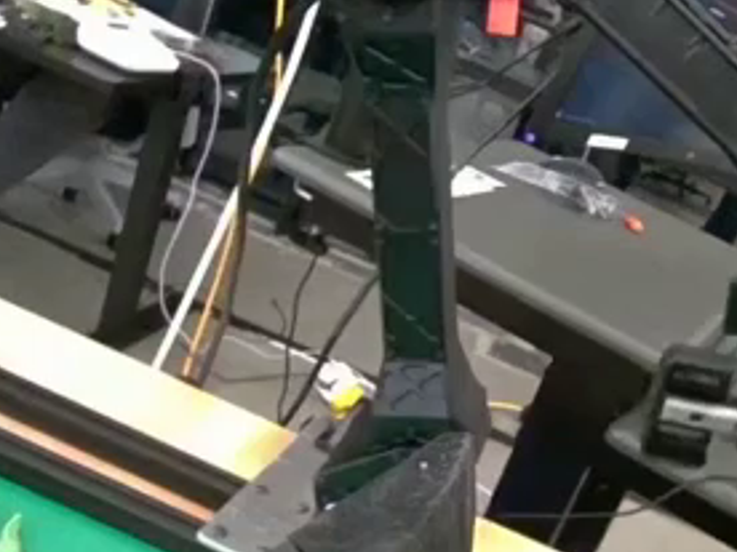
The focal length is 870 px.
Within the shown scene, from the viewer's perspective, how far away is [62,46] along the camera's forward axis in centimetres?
186.2

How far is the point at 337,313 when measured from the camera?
116.29 inches

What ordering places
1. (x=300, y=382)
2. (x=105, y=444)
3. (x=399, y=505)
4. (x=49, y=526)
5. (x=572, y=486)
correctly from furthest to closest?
(x=300, y=382)
(x=572, y=486)
(x=105, y=444)
(x=49, y=526)
(x=399, y=505)

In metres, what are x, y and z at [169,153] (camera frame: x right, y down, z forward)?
(-0.443, -0.280, 2.155)

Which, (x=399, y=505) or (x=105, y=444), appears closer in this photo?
(x=399, y=505)

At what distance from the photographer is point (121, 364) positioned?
0.72 metres

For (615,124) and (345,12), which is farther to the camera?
(615,124)

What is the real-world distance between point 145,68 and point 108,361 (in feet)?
4.14

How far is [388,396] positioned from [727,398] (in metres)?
0.19

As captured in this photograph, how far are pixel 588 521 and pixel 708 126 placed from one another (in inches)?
19.54

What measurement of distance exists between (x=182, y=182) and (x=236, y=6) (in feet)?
3.73

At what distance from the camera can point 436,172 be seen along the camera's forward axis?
456mm

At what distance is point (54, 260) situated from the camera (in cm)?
267.5

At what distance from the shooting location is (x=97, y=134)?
2679 mm

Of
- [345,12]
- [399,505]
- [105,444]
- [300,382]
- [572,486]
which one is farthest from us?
[300,382]

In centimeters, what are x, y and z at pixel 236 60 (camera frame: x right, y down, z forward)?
(-31.5, -53.9, 232.1)

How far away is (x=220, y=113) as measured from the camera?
7.308 ft

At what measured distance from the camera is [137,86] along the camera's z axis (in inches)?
72.89

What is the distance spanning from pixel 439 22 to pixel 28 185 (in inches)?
112.20

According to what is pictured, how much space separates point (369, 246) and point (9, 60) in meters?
1.95

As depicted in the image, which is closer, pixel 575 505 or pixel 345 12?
pixel 345 12

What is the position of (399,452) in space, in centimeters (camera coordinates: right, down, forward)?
(1.8, 9.6, 47.4)

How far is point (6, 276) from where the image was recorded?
250.8 centimetres
